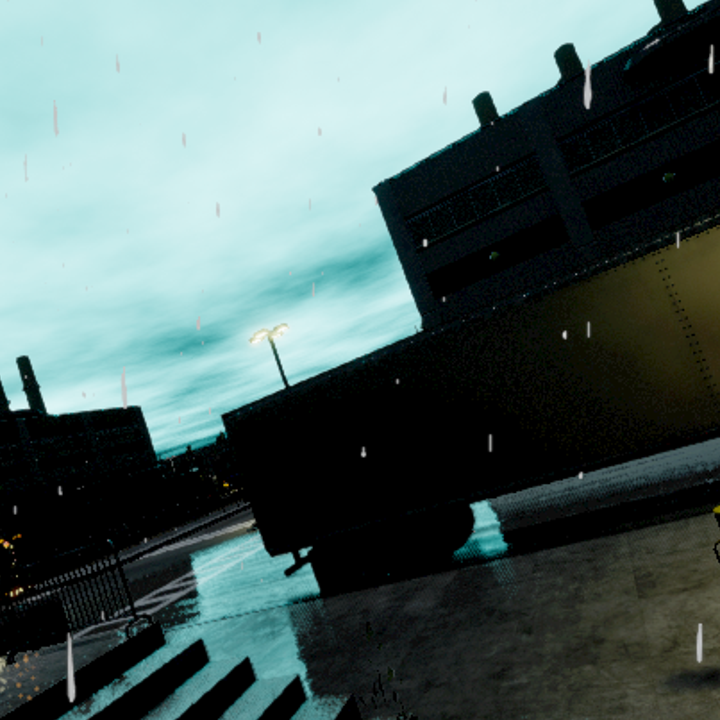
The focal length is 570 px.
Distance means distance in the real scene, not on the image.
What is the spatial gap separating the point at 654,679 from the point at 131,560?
121 ft

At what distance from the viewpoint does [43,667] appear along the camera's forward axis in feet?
17.6

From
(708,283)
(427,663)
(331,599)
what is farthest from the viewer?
(331,599)

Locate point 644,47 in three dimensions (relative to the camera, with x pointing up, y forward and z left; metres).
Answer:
(13.30, 26.59, -12.06)

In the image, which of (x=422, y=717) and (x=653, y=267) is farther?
(x=653, y=267)

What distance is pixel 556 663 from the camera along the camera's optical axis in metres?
5.18

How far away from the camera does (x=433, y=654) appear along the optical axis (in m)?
6.19

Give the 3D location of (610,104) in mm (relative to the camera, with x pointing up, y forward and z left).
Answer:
(11544, 28012, -11289)

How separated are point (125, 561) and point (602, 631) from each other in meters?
35.7

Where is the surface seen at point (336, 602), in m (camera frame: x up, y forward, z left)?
(-4.16, 9.44, 0.43)

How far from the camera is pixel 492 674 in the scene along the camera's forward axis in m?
5.35

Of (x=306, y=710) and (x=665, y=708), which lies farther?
(x=306, y=710)

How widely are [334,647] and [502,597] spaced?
7.53ft

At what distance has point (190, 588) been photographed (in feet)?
57.0

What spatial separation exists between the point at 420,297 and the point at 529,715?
27.2 metres

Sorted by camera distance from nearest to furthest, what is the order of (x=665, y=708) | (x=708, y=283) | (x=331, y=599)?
(x=665, y=708) → (x=708, y=283) → (x=331, y=599)

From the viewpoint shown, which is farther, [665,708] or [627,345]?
[627,345]

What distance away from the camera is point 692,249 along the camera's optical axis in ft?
26.5

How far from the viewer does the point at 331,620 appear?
8559 millimetres

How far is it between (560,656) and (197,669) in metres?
3.49

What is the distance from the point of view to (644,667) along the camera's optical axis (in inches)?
185

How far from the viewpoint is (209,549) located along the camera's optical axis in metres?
26.7

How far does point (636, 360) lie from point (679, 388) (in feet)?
2.14
